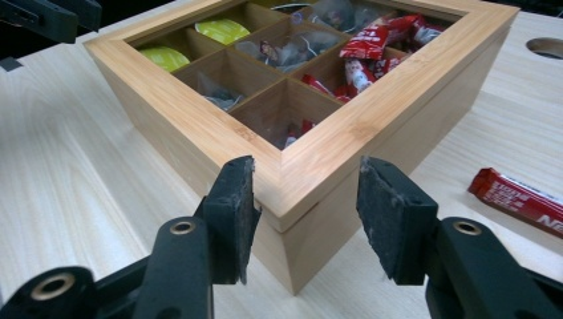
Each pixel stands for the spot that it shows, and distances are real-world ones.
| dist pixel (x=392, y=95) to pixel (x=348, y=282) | 10.9 centimeters |
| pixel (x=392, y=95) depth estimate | 14.5 centimeters |
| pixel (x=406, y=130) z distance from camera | 15.5 centimeters |
